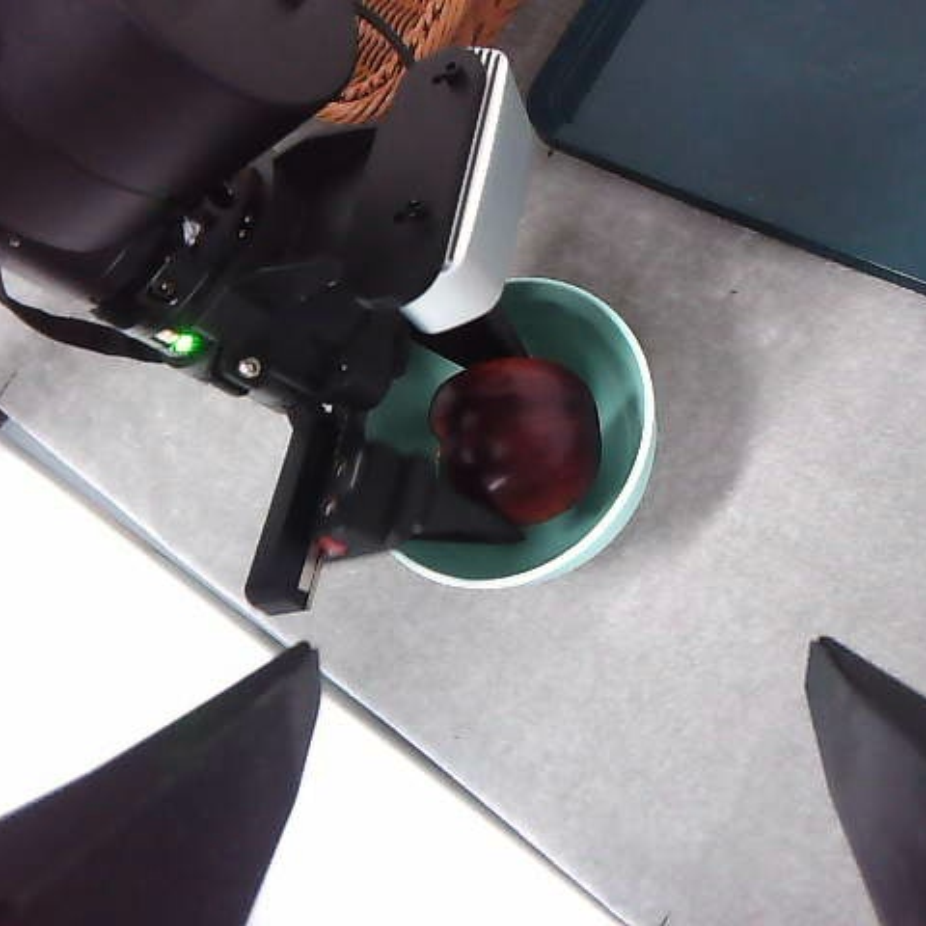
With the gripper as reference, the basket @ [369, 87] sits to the left.
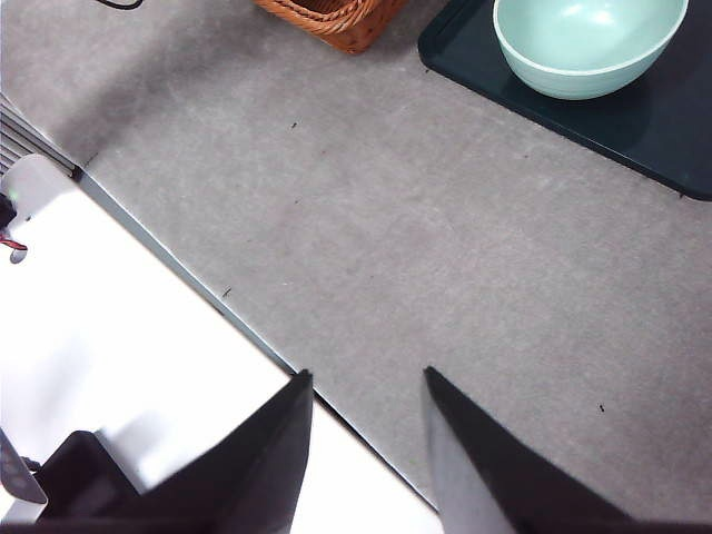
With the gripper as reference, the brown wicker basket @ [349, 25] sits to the left.
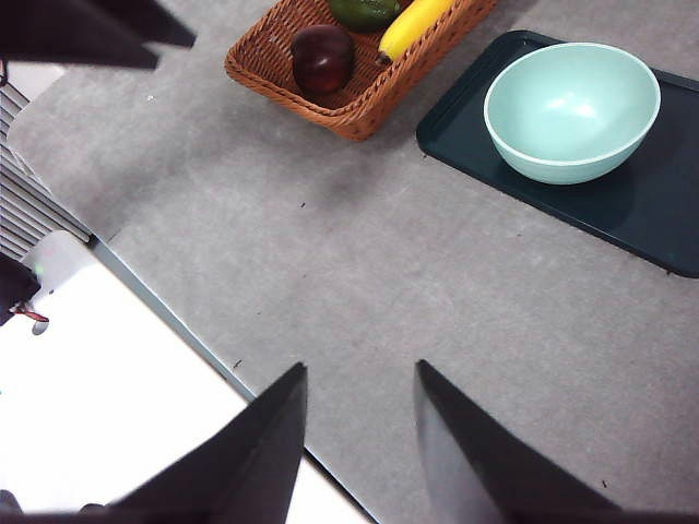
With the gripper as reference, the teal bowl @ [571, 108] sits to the right.
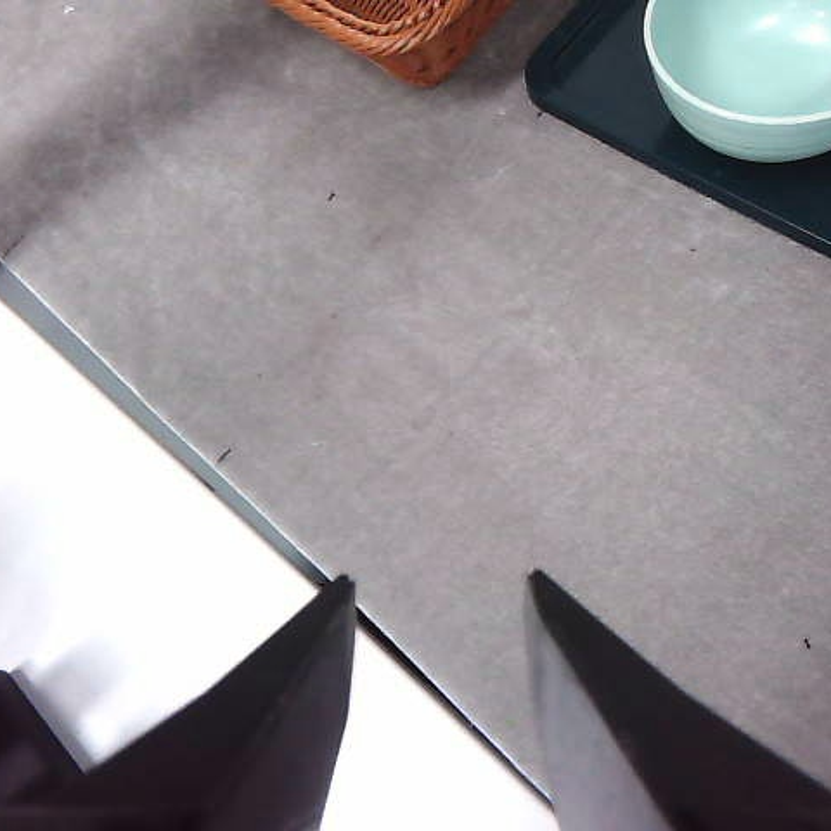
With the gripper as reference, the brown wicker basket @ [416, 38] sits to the left.
